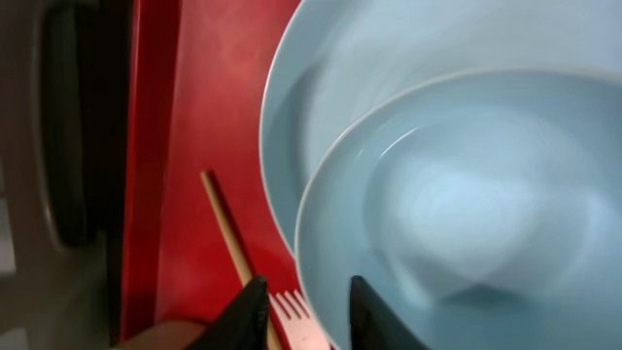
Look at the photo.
If the hand keeps moving straight where it points, how far until the fingertips are level with the thin wooden stick seen at (227, 237)? Answer in cm. No need to be exact.

Approx. 8 cm

Up or down in my own frame, to aim at the plate seen at (363, 48)?

Up

Relative to the gripper, is the thin wooden stick seen at (227, 237) on the left? Write 1 for yes and 0 for no.

1

